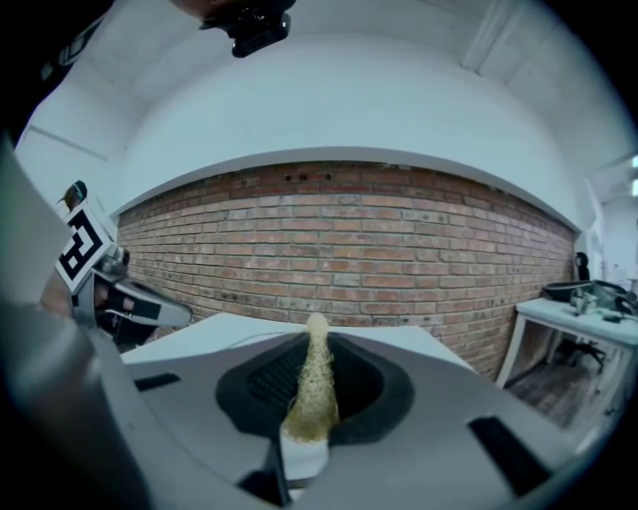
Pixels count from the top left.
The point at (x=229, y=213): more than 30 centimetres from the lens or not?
Yes.
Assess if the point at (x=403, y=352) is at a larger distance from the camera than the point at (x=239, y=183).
No.
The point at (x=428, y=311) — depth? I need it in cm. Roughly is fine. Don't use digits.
Fifty-eight centimetres.
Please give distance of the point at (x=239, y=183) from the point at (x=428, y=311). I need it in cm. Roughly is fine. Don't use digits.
One hundred twelve centimetres.
